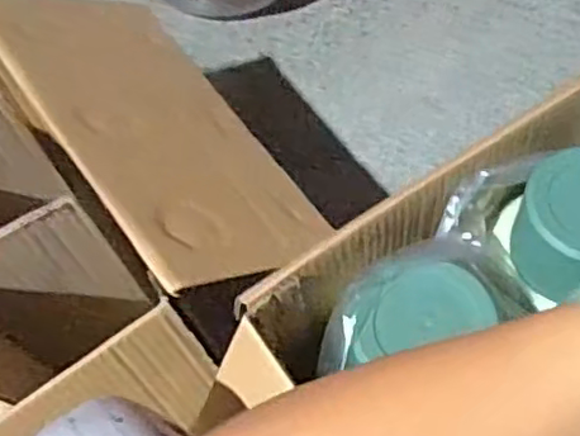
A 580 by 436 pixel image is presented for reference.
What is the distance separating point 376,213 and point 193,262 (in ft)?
0.575

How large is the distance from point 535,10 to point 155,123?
2.462ft

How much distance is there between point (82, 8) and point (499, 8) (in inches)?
28.04

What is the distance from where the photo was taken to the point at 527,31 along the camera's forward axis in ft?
4.066

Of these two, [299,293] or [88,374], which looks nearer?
[299,293]

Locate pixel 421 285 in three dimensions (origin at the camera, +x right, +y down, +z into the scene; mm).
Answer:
(95, 49, 546)

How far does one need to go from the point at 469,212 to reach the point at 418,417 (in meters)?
0.353

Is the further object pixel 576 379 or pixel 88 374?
pixel 88 374

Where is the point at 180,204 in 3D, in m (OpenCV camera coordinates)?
(-0.094, -0.012, 0.715)

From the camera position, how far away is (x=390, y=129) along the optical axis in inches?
45.53

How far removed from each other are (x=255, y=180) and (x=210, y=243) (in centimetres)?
12.2

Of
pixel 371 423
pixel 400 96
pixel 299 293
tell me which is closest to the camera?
pixel 371 423

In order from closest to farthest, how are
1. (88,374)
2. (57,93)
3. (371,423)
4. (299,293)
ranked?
(371,423) < (299,293) < (88,374) < (57,93)

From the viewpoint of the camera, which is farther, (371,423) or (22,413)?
(22,413)

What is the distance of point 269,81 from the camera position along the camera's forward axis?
1.200m

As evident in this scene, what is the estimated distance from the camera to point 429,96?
1.189 metres

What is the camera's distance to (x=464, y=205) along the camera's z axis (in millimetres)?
599

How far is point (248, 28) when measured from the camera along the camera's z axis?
4.263ft

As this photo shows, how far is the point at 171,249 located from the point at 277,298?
5.91 inches

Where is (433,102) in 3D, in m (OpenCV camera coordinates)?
(0.225, -0.181, 1.184)

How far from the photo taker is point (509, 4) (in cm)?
126.7

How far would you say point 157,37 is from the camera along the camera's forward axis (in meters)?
0.885

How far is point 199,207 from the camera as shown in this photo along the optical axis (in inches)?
28.40
